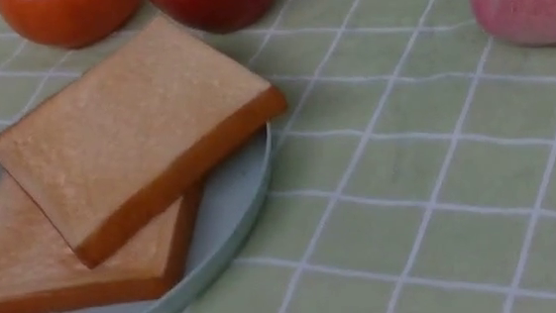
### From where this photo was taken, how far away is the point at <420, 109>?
It's roughly 43.3 centimeters from the lens.

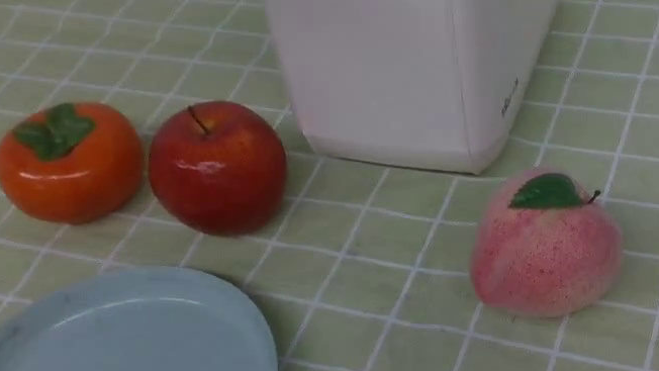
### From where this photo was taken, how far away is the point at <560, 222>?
It's roughly 43.9 centimeters from the lens.

